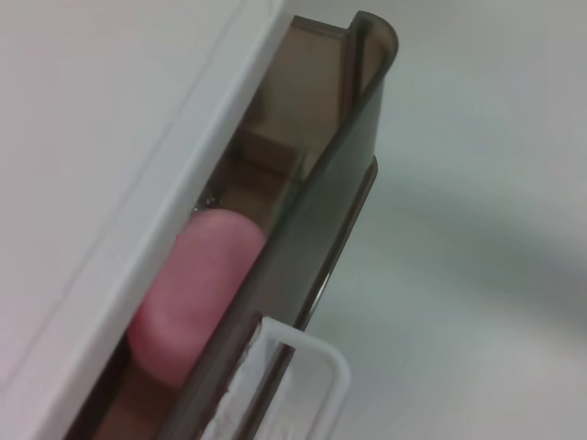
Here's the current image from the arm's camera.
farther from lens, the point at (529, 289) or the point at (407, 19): the point at (407, 19)
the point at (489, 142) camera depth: 46.3 centimetres
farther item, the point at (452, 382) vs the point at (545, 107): the point at (545, 107)
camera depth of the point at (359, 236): 44.1 centimetres
